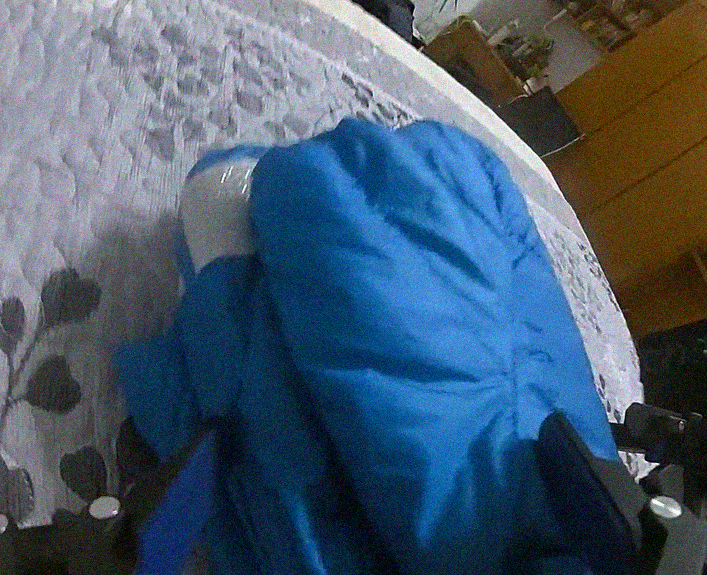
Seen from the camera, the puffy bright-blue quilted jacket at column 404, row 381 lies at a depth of 107 millimeters.
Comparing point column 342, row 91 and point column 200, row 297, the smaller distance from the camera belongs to point column 200, row 297.
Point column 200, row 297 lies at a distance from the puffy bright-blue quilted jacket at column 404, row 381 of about 68 millimeters.
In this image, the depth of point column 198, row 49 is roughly 284 millimeters.
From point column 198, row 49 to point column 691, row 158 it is 1961 millimeters.
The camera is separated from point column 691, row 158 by 1387 millimeters.
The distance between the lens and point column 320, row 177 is 122 millimeters.
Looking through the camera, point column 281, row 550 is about 100 millimeters away.
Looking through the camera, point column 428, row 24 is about 2783 millimeters away.
